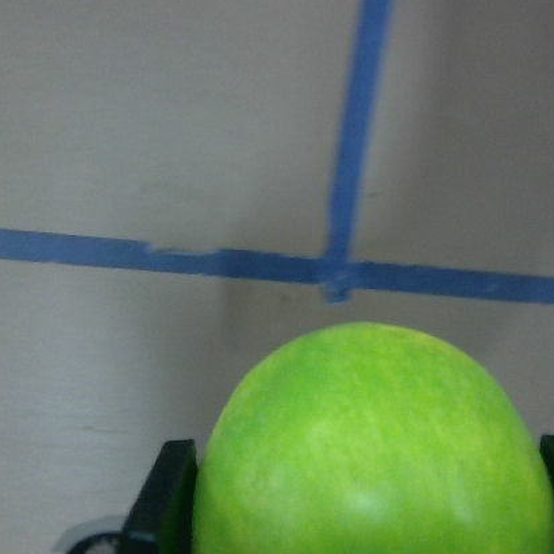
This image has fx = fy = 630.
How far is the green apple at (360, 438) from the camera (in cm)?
14.8
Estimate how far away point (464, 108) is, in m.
0.211
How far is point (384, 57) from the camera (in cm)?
20.6
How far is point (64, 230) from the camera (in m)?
0.216
